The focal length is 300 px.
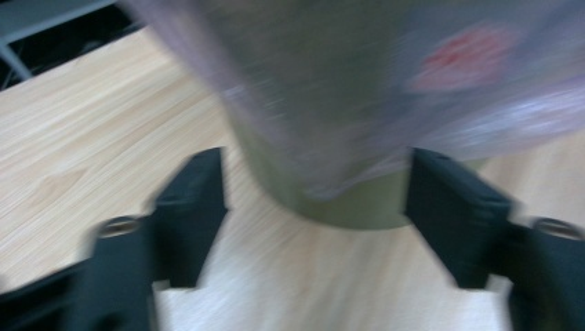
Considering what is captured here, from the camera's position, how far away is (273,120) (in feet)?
0.382

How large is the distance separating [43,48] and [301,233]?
2.054m

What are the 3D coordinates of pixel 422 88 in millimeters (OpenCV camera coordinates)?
(40, -24, 91)

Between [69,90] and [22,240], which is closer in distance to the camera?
[22,240]

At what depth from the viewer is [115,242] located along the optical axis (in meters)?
0.063

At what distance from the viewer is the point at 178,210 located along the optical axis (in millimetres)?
71

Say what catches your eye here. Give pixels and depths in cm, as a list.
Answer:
- blurred bin (345, 207): 15.2 cm

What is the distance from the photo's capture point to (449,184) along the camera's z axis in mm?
79

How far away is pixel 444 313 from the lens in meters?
0.137

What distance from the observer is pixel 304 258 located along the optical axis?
0.524 ft

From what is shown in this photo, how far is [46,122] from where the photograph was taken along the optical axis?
0.260m

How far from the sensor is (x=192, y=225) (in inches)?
2.97

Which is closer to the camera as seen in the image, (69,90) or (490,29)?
(490,29)

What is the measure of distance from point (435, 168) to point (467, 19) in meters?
0.039

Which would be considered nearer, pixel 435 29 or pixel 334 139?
pixel 435 29

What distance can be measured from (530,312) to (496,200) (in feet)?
0.078

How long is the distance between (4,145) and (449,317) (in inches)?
13.20

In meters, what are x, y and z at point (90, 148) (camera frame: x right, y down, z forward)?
(-0.158, -0.014, 0.232)
